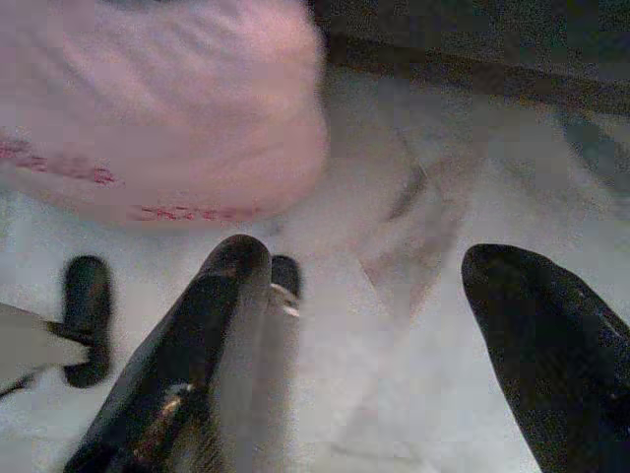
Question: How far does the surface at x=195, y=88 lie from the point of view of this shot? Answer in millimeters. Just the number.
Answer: 276

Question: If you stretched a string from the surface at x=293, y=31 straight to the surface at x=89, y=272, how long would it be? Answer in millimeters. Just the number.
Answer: 473

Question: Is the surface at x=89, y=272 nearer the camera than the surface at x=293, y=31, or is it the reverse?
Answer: surface at x=293, y=31

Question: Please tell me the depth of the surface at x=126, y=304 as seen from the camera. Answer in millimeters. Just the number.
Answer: 593

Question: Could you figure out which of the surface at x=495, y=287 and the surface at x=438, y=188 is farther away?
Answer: surface at x=438, y=188

